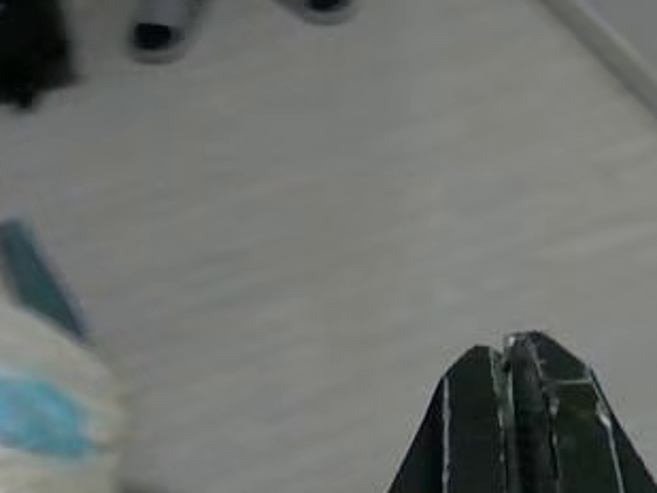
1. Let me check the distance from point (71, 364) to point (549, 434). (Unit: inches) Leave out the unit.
25.4
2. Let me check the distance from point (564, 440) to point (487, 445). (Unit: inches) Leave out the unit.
0.3
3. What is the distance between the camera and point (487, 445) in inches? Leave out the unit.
3.2
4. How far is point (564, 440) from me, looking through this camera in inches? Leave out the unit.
3.1
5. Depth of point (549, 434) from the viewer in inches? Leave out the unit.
3.1
